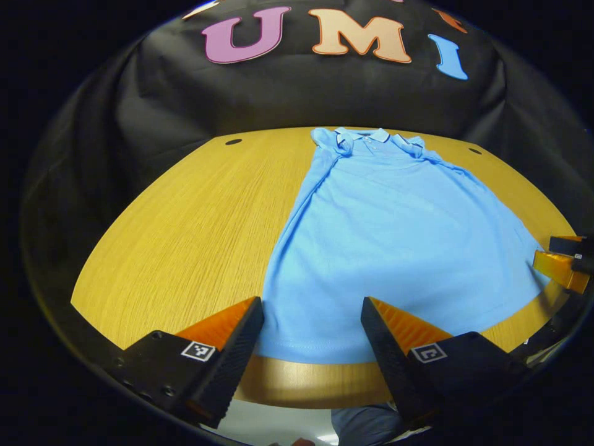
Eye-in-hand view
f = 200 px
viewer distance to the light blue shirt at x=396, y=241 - 188 mm
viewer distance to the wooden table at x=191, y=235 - 226 mm
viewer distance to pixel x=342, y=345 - 120 mm
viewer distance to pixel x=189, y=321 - 139 mm
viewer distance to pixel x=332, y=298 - 152 mm
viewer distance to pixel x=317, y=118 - 571 mm
